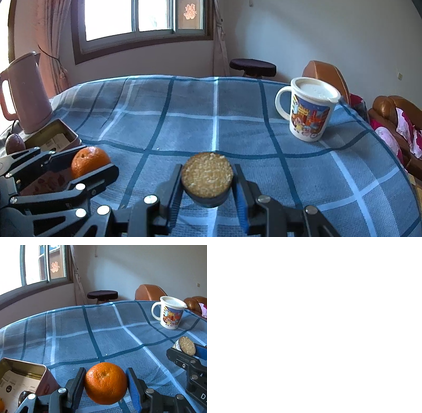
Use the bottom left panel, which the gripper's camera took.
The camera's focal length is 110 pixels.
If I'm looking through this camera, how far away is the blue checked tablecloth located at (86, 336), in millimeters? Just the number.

285

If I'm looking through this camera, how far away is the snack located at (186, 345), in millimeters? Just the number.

112

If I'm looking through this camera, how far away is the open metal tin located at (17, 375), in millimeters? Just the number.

161

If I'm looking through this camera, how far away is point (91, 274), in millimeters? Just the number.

2290

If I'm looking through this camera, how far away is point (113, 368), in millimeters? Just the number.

101

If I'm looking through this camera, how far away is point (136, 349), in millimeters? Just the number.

232

